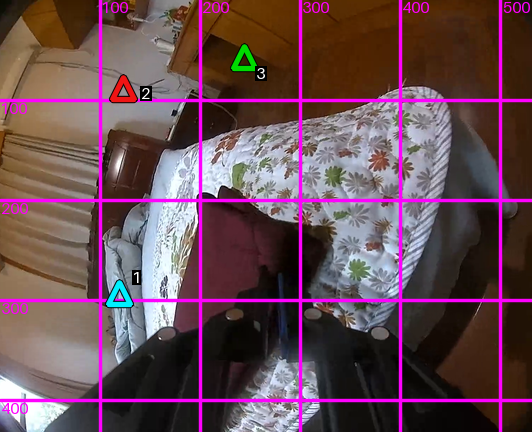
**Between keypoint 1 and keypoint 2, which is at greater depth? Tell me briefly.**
Looks like keypoint 2.

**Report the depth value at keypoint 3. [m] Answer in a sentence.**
Its depth is about 1.37 m.

